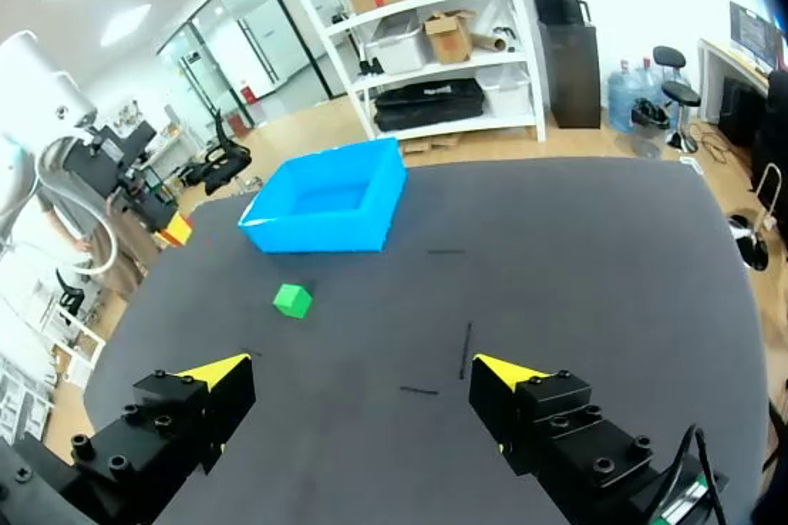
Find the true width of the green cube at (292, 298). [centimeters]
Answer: Around 4.5 centimeters.
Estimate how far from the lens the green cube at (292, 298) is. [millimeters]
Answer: Around 352 millimeters.
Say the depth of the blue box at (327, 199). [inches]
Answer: Around 20.1 inches.
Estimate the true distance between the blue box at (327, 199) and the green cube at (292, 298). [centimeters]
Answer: Around 21.8 centimeters.
